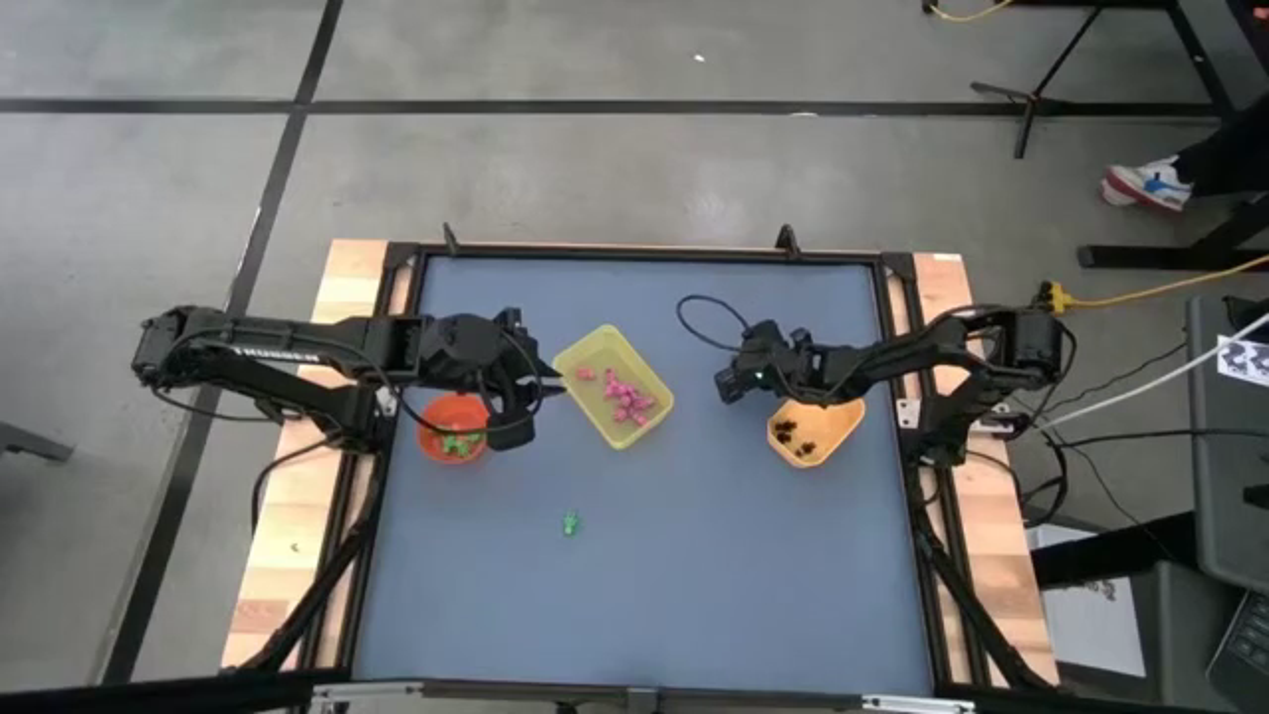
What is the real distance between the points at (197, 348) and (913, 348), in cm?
80.9
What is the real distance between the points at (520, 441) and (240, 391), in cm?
36.9
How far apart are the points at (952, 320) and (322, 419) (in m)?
0.84
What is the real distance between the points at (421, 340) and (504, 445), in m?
0.17
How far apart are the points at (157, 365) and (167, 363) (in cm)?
2.6
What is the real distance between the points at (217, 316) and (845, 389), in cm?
77.2
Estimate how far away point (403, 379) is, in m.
0.71
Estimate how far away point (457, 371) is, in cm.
71.7
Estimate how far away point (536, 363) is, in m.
0.77
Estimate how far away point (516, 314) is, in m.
0.84
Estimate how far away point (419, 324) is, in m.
0.74
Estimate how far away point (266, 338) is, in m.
0.69
